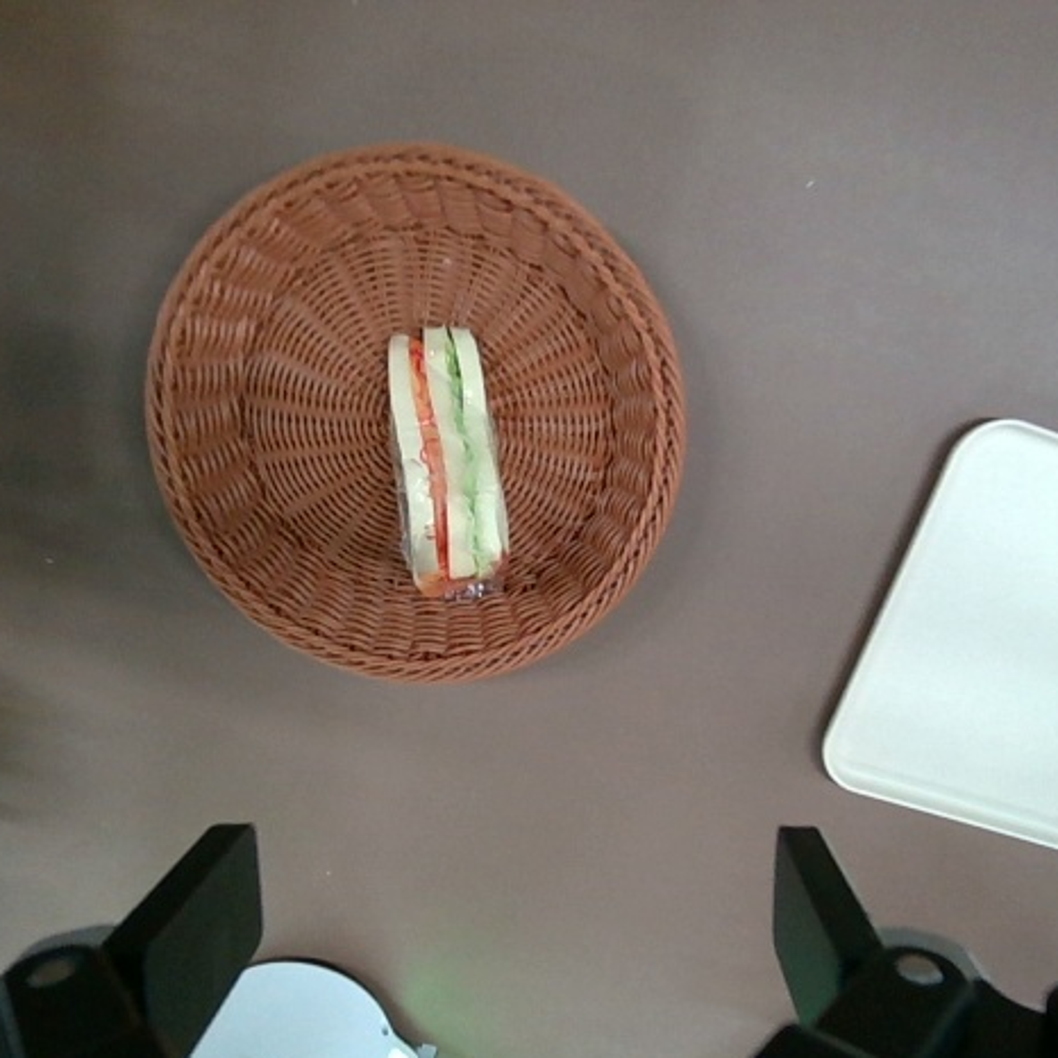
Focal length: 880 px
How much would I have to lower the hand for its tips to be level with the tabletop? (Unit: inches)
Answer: 15.6
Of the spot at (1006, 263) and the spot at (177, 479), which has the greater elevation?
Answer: spot at (177, 479)
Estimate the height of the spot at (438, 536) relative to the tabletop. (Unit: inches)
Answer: 4.7
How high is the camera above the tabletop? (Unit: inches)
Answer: 21.2
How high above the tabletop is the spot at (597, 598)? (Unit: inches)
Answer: 2.2
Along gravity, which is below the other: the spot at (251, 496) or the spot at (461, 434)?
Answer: spot at (251, 496)
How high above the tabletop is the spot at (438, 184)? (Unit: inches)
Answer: 1.6
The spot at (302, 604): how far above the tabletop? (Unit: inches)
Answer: 1.5
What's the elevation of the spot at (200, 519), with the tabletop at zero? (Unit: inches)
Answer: 1.9
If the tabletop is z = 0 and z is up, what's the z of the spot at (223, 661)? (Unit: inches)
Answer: 0.0
